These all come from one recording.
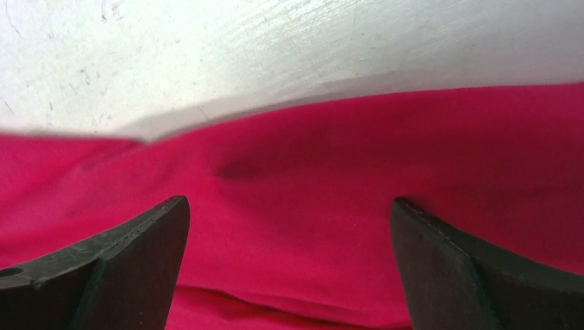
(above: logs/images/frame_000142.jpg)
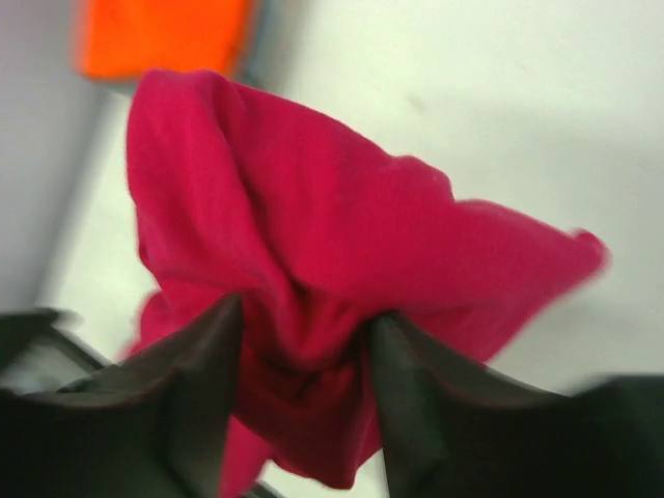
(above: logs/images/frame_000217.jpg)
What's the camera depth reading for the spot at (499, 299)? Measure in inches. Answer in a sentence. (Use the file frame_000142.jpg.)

It's roughly 2.8 in from the lens.

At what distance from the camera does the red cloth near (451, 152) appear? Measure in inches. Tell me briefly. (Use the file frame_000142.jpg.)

5.0 in.

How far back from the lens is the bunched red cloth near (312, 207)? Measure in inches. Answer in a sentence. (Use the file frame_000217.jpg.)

The camera is 5.2 in from the bunched red cloth near (312, 207).

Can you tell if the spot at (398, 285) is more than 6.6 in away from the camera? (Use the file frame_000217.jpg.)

No

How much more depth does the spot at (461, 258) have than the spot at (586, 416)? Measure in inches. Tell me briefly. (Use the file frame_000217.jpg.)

Looks like 4.0 in.

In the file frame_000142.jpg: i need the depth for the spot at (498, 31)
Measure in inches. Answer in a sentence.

That's 4.2 in.

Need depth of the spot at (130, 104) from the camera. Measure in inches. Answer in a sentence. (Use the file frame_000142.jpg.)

It's 6.7 in away.

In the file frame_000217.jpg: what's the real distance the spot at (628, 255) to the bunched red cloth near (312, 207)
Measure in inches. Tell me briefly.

Around 13.1 in.

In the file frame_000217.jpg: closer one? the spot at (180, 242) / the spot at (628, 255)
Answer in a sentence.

That would be the spot at (180, 242).

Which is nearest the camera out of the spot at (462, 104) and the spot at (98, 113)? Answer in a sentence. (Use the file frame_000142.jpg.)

The spot at (462, 104) is closer.

